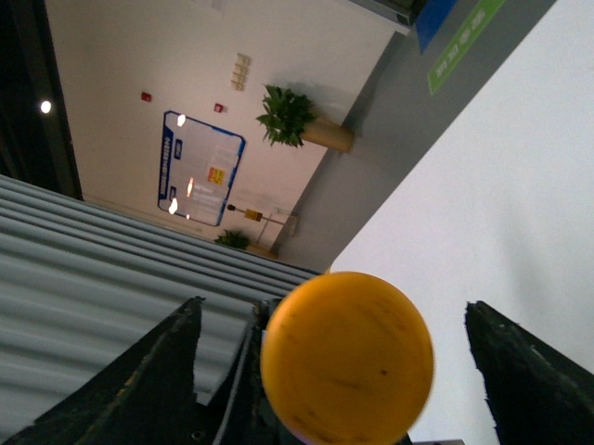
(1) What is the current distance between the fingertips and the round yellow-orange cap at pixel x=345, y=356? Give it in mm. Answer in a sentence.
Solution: That's about 23 millimeters.
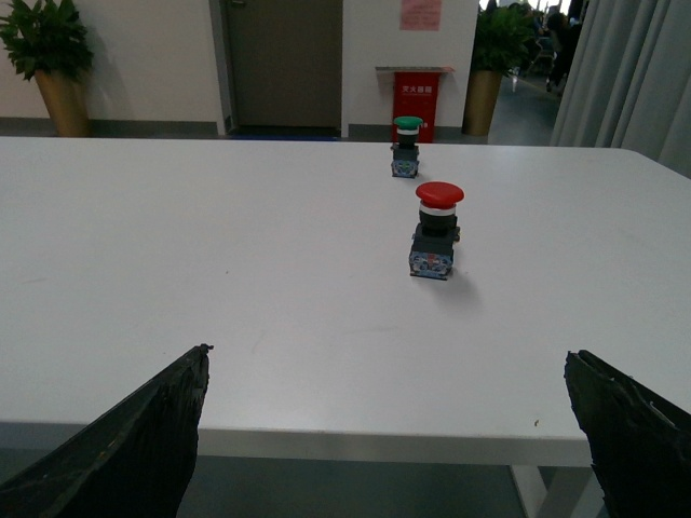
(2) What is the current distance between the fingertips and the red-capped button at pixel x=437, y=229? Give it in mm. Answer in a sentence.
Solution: That's about 256 millimeters.
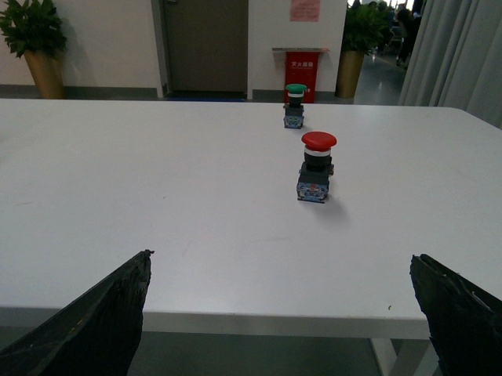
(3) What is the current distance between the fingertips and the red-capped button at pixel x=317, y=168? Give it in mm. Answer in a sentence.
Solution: That's about 258 millimeters.
